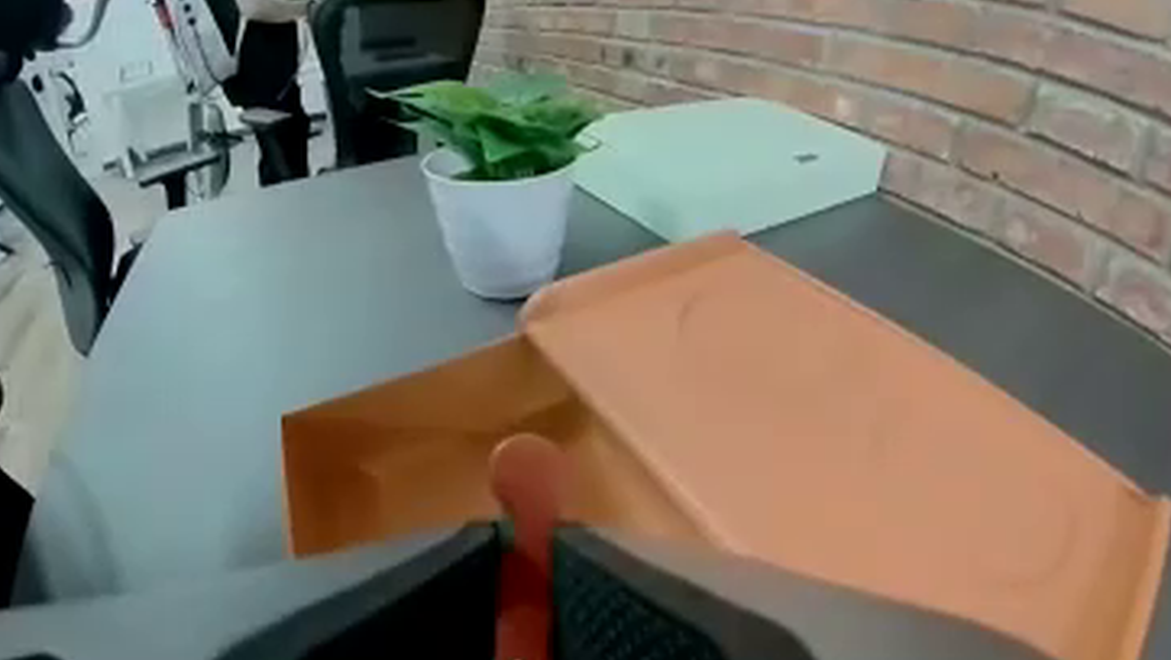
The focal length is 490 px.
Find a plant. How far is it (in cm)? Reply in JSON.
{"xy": [503, 127], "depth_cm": 31.1}
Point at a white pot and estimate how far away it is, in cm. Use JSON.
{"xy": [503, 231], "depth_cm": 34.0}
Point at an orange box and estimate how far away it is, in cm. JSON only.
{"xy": [415, 431], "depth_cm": 23.9}
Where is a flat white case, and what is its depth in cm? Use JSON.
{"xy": [739, 160], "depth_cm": 46.1}
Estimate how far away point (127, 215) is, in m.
2.48
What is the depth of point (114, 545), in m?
0.20
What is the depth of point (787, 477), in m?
0.16
